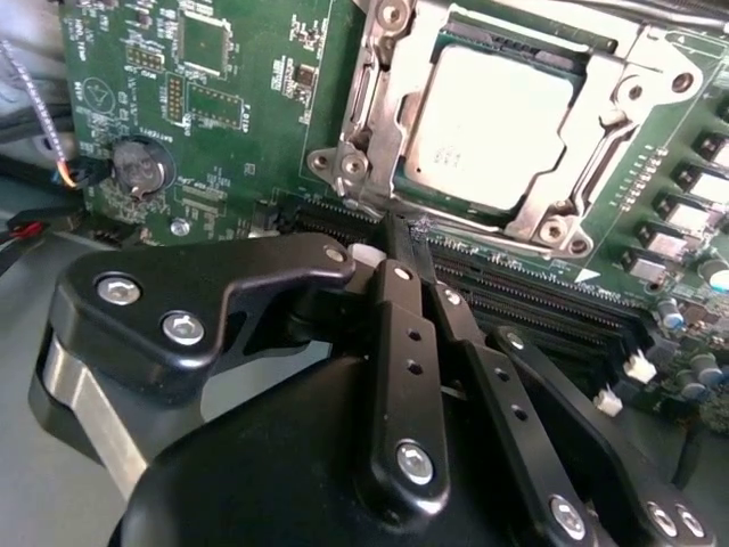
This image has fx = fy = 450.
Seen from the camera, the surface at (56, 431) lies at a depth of 7.8 cm.
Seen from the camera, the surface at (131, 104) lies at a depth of 16.0 cm.
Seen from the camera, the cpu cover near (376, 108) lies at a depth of 13.8 cm.
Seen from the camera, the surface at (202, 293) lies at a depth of 7.9 cm.
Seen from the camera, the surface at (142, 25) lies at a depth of 14.4 cm.
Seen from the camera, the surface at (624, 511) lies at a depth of 8.0 cm.
